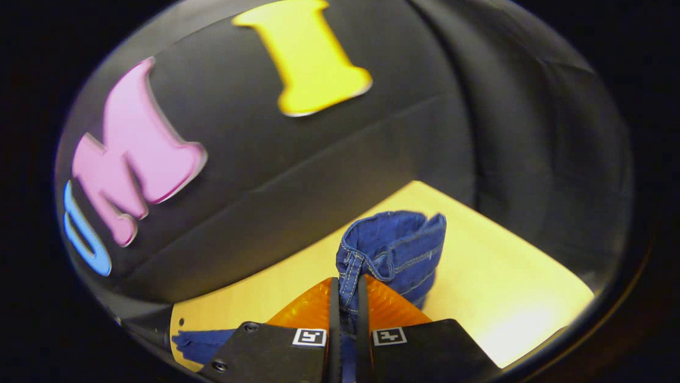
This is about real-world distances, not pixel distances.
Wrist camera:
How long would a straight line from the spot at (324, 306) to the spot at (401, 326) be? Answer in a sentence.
A string stretched from the spot at (324, 306) to the spot at (401, 326) would measure 1.7 inches.
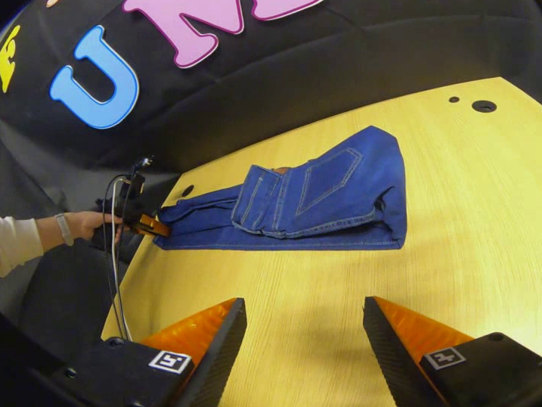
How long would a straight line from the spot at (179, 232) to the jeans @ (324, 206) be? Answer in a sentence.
A string stretched from the spot at (179, 232) to the jeans @ (324, 206) would measure 16.6 inches.
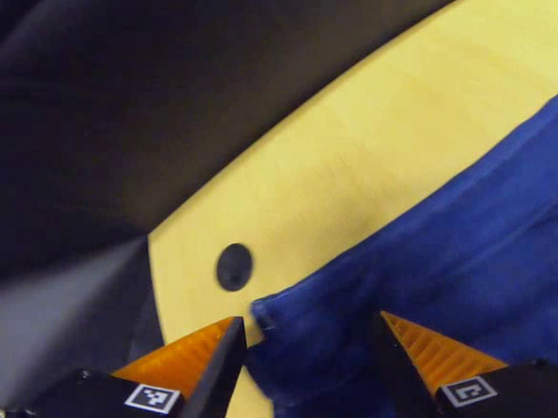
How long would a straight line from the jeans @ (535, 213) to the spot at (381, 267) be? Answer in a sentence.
A string stretched from the jeans @ (535, 213) to the spot at (381, 267) would measure 5.3 inches.
